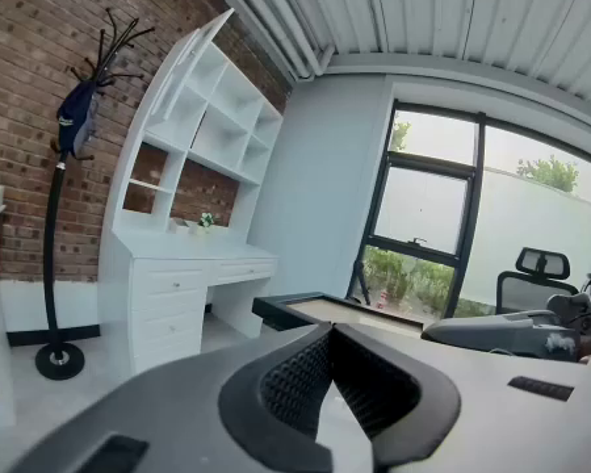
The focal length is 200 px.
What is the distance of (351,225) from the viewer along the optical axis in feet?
5.523

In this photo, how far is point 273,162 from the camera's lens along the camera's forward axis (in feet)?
6.876

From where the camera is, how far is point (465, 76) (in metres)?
1.147

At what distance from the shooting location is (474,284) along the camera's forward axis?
4.559 feet

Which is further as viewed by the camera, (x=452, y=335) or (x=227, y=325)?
(x=227, y=325)

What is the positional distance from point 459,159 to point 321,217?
1.555 metres

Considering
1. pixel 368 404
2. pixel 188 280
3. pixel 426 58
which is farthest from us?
pixel 426 58

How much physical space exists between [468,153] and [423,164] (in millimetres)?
533

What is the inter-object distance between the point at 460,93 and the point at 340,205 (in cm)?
172.5

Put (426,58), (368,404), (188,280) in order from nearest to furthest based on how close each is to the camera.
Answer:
(368,404)
(188,280)
(426,58)

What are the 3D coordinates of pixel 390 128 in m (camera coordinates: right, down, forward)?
(0.989, -1.177, 1.804)

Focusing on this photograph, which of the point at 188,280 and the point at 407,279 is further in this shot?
the point at 407,279

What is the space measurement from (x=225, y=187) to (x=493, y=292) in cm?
276.3

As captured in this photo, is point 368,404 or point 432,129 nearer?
point 368,404

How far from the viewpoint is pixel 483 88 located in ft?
3.689

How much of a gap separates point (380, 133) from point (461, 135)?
0.951 metres

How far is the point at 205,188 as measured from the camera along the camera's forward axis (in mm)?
1661

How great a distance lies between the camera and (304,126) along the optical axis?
6.529ft

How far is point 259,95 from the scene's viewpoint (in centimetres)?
143.5

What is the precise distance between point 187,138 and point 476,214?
7.904ft

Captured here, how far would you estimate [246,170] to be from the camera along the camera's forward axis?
1.821m

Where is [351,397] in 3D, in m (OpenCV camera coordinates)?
(0.026, 0.086, 0.086)

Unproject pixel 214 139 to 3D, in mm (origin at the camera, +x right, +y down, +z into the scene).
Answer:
(-675, -773, 1505)
